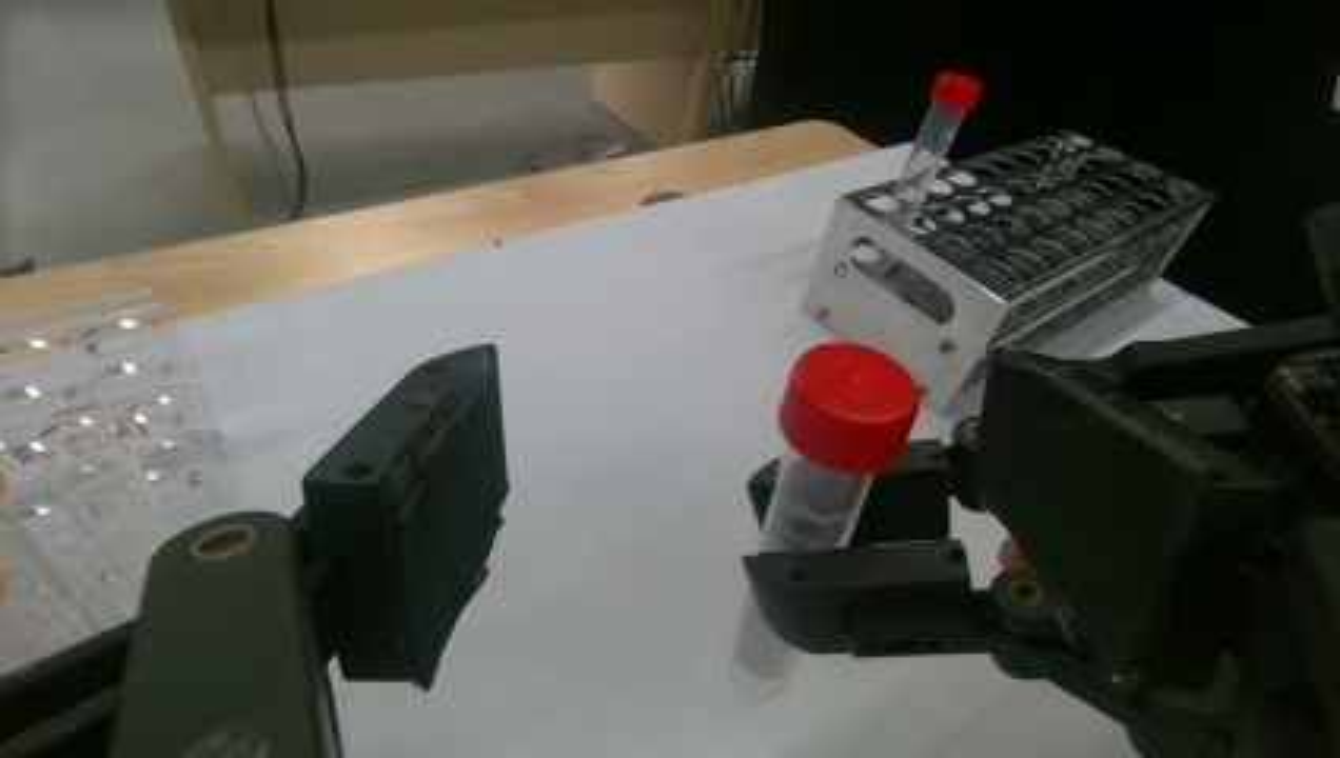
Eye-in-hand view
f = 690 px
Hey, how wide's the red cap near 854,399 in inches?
0.8in
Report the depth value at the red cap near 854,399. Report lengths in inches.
4.2in
